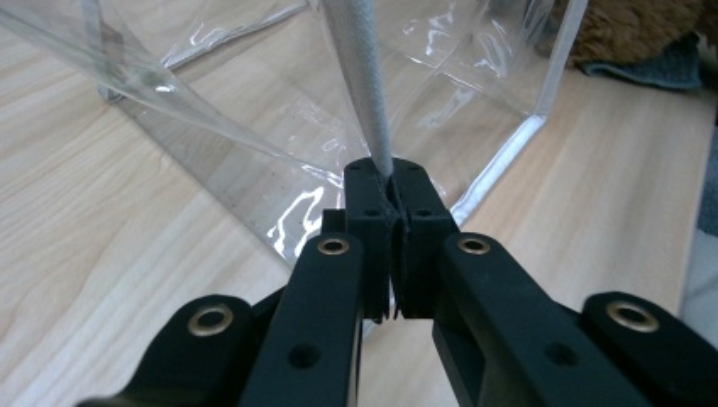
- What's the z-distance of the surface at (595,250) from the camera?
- About 19.8 centimeters.
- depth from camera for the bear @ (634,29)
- About 26.8 centimeters.
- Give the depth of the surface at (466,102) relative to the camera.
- About 27.0 centimeters.
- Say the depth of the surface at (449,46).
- About 31.1 centimeters.
